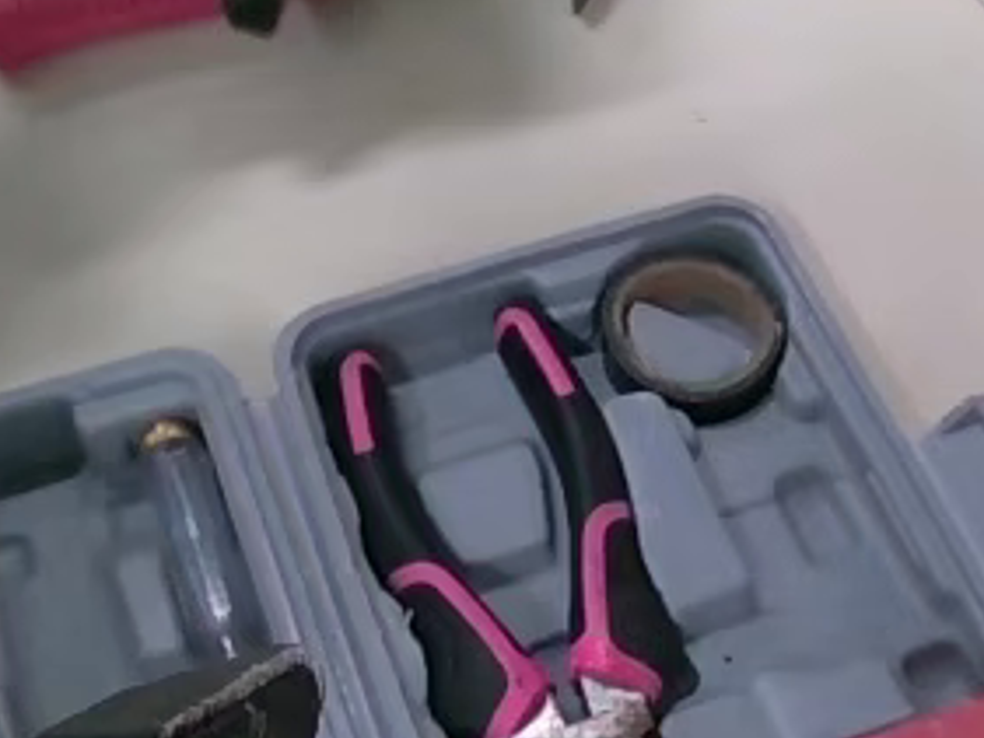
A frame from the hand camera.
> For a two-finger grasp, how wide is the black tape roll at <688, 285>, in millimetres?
44 millimetres or so.
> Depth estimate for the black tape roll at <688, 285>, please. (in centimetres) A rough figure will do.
Depth: 32 centimetres.
